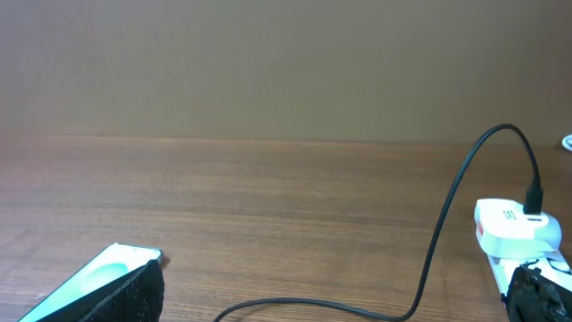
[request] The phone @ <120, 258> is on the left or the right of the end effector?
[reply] left
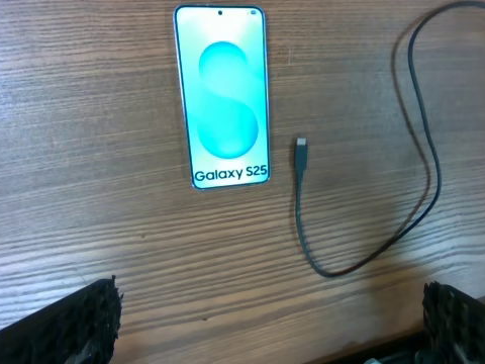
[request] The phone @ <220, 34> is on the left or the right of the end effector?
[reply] left
